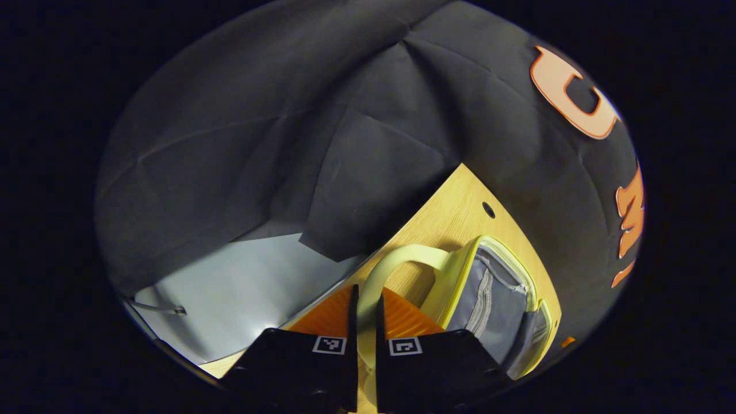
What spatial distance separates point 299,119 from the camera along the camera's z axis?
41.9cm

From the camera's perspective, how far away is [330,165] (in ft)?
1.95

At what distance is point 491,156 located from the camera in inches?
17.36

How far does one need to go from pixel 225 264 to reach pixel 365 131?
2.755ft

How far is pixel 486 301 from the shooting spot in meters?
0.19

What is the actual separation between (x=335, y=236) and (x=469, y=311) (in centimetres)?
71.7

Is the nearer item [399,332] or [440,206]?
[399,332]

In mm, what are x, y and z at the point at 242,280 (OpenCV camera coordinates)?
(-542, 347, 613)

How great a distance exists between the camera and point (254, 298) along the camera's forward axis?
59.0 centimetres

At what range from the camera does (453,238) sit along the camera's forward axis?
29.9cm

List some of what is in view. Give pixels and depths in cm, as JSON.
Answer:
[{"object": "suitcase handle", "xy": [397, 261], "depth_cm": 17.0}]

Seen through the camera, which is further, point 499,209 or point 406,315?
point 499,209

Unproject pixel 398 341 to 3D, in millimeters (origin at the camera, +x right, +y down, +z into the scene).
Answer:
(15, 71, 66)

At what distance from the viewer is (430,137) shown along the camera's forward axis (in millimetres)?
493

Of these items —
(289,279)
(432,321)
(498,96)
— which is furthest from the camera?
(289,279)

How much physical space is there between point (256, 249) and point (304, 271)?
0.26m

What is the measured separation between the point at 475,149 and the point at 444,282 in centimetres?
48.2

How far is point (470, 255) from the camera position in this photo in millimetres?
171
